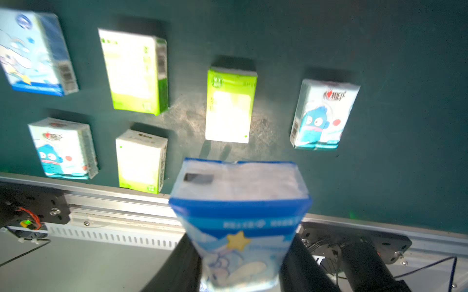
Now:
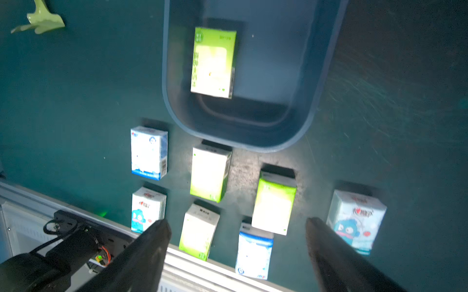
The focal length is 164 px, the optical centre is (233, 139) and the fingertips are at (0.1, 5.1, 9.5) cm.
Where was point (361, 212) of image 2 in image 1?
[332, 95]
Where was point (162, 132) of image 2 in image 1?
[44, 14]
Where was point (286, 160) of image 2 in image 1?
[244, 47]
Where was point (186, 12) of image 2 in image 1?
out of view
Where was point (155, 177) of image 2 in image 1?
[54, 91]
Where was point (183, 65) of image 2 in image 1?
out of view
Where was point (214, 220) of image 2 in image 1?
[159, 143]
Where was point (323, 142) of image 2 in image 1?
[290, 10]
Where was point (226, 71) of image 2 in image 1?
out of view
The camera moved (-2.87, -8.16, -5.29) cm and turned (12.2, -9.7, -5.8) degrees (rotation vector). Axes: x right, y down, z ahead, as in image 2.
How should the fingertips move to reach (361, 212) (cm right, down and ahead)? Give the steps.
In image 1: (332, 95)
Lens distortion: small, but non-square pixels can throw off triangulation
Estimated depth ≈ 20.8 cm
Right of the camera ≈ 16.2 cm
Down from the camera ≈ 8.7 cm
From the fingertips = (right, down, depth) - fingertips = (16.2, 8.7, 20.8) - (0.1, 5.1, 9.5) = (16.1, 3.6, 11.3) cm
Would closing now pinch that exact spot? no
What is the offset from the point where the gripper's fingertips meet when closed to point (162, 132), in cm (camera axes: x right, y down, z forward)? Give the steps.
In image 1: (44, 14)
Lens distortion: small
Corrected for the turn = (44, 14) rotated by (-12.2, 9.7, 5.8) degrees = (123, 62)
Shift in y = 62 - 132 = -70 px
Pixels from centre = 62 - 139 = -77 px
Depth = (focal length × move down - pixels from centre × move ahead) / shift = (164 × (-8.16) - (-77) × (-5.29)) / (-70) = (-1338.24 - 407.33) / (-70) = -1745.57 / (-70) = 24.9 cm
Right of the camera ≈ -10.8 cm
Down from the camera ≈ -0.9 cm
From the fingertips = (right, down, depth) - fingertips = (-10.8, -0.9, 24.9) - (0.1, 5.1, 9.5) = (-10.9, -6.0, 15.4) cm
Would closing now pinch that exact spot? no
